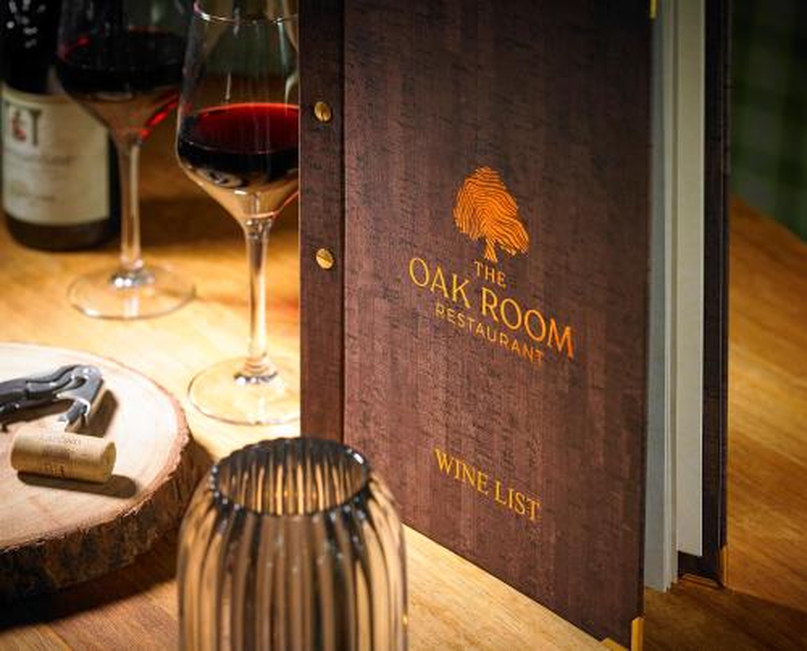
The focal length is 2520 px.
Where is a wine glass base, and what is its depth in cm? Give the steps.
Location: (129, 293)
Edge pixels: (68, 296), (194, 289)
Span in pixels = √((194 - 68)² + (296 - 289)²) = 126 px
Actual span ≈ 7.0 cm
Depth = focal length · actual span / span in pixels = 2520 · 7.0 / 126 = 140.0 cm
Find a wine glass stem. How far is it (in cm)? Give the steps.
Location: (257, 298)
Edge pixels: (257, 220), (259, 377)
Span in pixels = √((259 - 257)² + (377 - 220)²) = 157 px
Actual span ≈ 7.9 cm
Depth = focal length · actual span / span in pixels = 2520 · 7.9 / 157 = 126.8 cm
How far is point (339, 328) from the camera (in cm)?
117.3
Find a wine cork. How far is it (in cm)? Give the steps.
Location: (62, 454)
Edge pixels: (12, 446), (113, 462)
Span in pixels = √((113 - 12)² + (462 - 446)²) = 102 px
Actual span ≈ 4.7 cm
Depth = focal length · actual span / span in pixels = 2520 · 4.7 / 102 = 116.1 cm
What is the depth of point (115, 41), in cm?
135.0
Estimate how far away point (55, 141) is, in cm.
140.2
